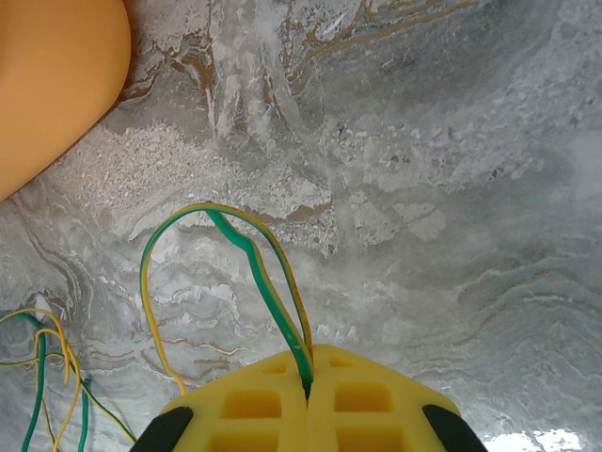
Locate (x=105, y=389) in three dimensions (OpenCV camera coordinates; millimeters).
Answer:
(-114, 95, 212)

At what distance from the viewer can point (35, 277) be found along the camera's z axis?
0.25 meters

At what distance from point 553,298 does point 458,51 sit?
77 millimetres

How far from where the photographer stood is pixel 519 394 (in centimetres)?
10.6

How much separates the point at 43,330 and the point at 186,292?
0.14 metres

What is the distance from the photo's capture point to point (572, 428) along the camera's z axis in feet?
0.33

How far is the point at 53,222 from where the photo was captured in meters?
0.23

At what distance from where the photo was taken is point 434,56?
0.11 m

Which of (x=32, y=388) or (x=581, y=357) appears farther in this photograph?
(x=32, y=388)

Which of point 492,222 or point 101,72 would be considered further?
point 101,72

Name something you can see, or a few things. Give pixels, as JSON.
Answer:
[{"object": "yellow-green cable", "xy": [248, 253]}]

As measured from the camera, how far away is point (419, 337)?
0.12 metres

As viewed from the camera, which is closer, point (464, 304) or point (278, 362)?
point (278, 362)

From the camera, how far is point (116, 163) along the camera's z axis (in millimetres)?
198

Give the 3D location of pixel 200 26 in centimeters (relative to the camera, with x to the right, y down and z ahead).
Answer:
(-4.5, -8.9, 16.3)

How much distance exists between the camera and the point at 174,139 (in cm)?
17.4

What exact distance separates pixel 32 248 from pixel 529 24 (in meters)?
0.30

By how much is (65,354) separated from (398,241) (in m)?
0.22
